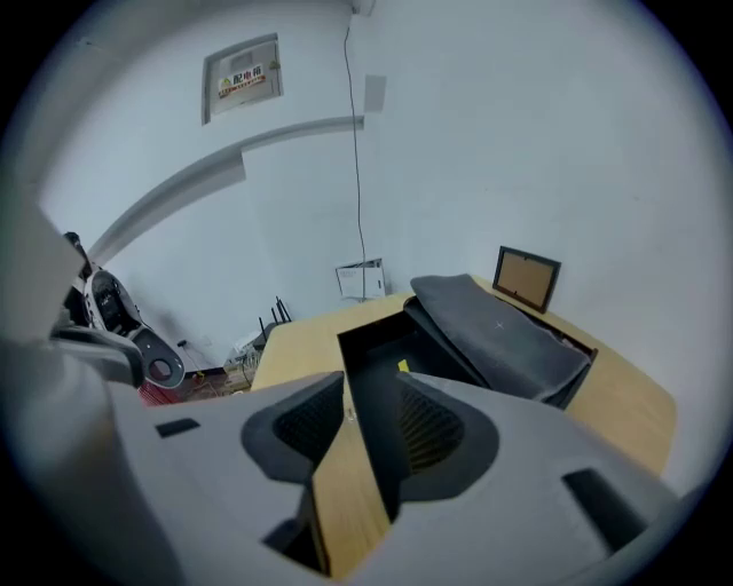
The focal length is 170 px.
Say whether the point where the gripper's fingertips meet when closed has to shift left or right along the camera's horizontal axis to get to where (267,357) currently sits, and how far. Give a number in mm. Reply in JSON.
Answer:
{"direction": "left", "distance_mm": 202}

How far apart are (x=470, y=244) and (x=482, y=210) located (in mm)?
110

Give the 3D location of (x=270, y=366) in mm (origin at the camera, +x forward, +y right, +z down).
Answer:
(296, -187, 152)

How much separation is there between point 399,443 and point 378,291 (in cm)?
82.8

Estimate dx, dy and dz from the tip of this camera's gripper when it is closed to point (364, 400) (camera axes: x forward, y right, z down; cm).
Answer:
(10.5, 0.5, 9.8)

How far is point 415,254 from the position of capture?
808mm

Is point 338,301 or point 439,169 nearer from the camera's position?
point 439,169

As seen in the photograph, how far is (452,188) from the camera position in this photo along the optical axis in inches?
17.66

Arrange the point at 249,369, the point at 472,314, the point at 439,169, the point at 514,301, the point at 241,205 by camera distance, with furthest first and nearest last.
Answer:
1. the point at 249,369
2. the point at 241,205
3. the point at 439,169
4. the point at 514,301
5. the point at 472,314

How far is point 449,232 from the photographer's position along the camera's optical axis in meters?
0.53

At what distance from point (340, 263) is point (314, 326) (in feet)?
2.12

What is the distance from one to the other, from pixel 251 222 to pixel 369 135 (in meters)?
0.83

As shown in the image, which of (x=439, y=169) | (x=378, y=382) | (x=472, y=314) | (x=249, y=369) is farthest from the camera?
(x=249, y=369)

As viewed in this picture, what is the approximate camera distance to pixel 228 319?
1.06m

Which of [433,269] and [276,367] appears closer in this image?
[276,367]

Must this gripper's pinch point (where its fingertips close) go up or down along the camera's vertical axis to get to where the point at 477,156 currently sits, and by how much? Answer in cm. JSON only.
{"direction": "up", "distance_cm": 38.9}

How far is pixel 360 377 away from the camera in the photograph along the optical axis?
0.816ft

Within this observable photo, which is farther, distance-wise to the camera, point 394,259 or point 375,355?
point 394,259

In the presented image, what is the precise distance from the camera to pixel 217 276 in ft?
3.06

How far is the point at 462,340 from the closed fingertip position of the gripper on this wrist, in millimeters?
134

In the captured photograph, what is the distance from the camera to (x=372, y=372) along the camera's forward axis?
9.99 inches

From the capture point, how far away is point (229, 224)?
0.84 m

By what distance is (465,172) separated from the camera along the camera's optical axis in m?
0.38

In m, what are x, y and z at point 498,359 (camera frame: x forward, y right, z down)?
(0.136, 0.128, 0.068)

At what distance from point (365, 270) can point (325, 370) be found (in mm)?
726

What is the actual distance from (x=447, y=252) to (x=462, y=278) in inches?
12.63

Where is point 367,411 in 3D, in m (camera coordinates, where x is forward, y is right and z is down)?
(0.195, 0.001, 0.157)
